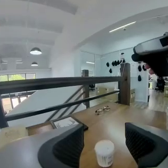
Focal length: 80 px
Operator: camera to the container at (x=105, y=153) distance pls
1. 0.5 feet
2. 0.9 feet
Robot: 1
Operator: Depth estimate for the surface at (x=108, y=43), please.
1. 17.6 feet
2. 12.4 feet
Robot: 2
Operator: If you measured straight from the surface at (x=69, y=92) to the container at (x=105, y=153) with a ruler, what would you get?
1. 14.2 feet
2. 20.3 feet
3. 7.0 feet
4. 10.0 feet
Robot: 3
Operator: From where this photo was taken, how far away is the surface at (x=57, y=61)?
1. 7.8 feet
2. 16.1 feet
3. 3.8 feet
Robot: 2
